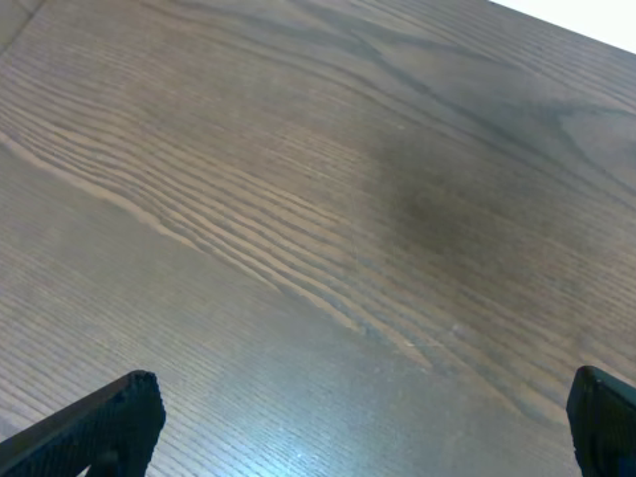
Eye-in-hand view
Point (308, 240) is less than 20 inches from camera, true?
=> Yes.
Point (194, 367) is less than 7.7 inches from camera, true?
=> No.
Point (15, 74) is less than 8.7 inches from camera, true?
=> No.
